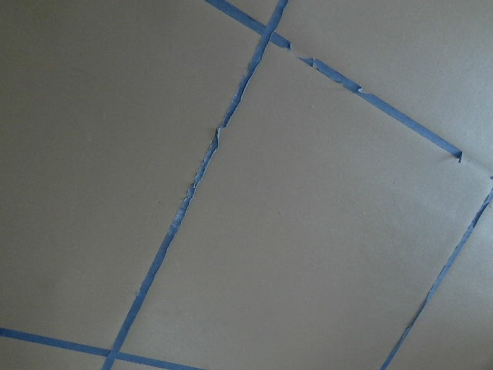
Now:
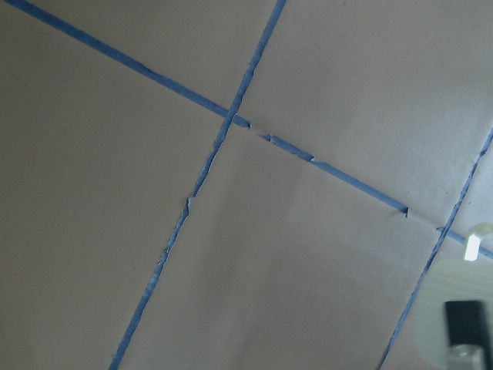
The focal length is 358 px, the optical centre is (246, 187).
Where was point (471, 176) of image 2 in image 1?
out of view
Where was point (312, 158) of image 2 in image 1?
[359, 88]
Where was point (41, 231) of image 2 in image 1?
[59, 158]
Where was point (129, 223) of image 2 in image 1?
[152, 154]
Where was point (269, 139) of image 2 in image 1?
[311, 64]
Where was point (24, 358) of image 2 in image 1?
[45, 291]
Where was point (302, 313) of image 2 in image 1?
[336, 261]
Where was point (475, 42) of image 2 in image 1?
out of view
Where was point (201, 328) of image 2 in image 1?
[228, 271]
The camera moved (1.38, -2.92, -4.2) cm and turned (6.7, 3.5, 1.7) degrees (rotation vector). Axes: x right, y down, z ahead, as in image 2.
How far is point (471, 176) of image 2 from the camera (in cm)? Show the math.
Same point in image 1: out of view, so can't triangulate
Depth ≈ 56.3 cm
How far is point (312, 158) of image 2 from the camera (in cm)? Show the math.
Same point in image 1: (359, 88)
Lens distortion: small
With the camera's turn undone = (359, 88) rotated by (-6.7, -3.5, -1.7) degrees = (331, 130)
Parallax in y = 130 − 158 = -28 px
Pixels from centre = 130 − 187 = -57 px
Depth = (focal length × move down − pixels from centre × move ahead) ÷ parallax = (358 × (-2.92) − (-57) × (-4.2)) ÷ (-28) = (-1045.36 − 239.4) ÷ (-28) = -1284.76 ÷ (-28) = 45.9 cm
